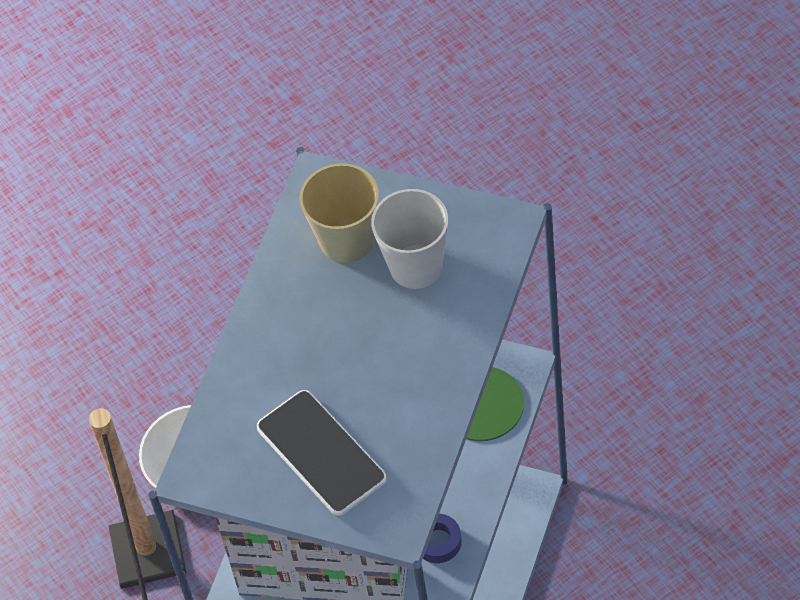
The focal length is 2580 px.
How far into the scene is the phone seen at (321, 452), counting from the camera? Measure in meters. Digits only. Answer: 2.73
How far into the scene is the cup seen at (411, 236), counting from the camera? Measure in meters. Digits only. Answer: 2.86
How far into the scene is point (140, 526), counting from the camera? Measure in meters. Digits only. Answer: 3.34
How far into the scene is point (115, 547), counting from the camera? Measure in meters. Digits only. Answer: 3.42
How far into the scene is point (485, 90), counting from the camera? Measure in meters. Digits only. Answer: 3.79
How far into the scene is point (235, 49), counting from the camera? Measure in meters. Digits only. Answer: 3.87
Distance between the cup seen at (411, 236) and the phone seen at (321, 452) please
Measure in meters. Digits only. Answer: 0.28
